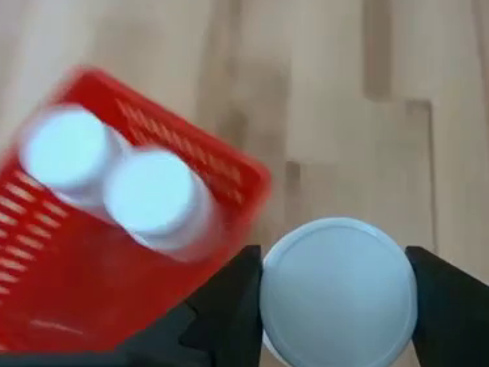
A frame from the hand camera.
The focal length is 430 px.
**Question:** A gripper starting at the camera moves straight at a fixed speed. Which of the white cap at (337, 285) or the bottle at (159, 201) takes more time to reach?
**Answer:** the bottle

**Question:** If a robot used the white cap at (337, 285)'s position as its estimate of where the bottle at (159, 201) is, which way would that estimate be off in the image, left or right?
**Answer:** right

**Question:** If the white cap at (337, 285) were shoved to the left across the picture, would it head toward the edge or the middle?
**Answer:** the middle

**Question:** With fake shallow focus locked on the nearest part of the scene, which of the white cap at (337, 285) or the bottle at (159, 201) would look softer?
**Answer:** the bottle

